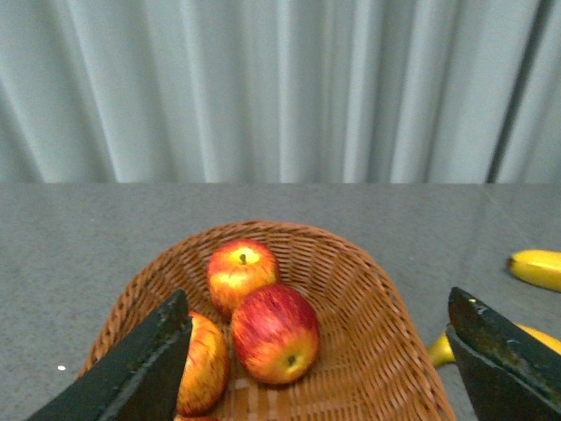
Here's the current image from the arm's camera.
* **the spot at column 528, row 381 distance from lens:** 0.069 m
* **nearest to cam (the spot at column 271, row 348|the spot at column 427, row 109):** The spot at column 271, row 348
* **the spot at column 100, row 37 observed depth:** 0.528 m
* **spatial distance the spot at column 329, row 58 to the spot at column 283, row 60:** 0.082 m
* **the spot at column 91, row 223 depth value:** 0.537 m
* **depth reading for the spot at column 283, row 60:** 0.533 m
